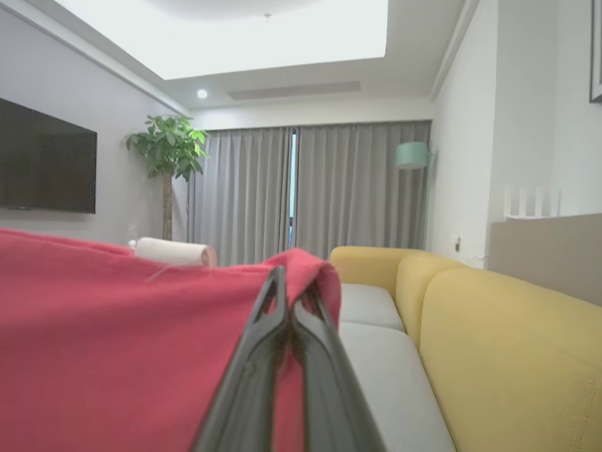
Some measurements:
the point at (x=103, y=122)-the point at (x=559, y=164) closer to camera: the point at (x=559, y=164)
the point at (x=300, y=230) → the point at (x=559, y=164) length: 8.5 feet
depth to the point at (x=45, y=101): 7.5 feet
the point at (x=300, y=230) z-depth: 12.2 feet
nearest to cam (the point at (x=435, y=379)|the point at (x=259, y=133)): the point at (x=435, y=379)
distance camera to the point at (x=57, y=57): 7.8 feet
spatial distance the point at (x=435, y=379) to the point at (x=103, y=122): 10.5 feet
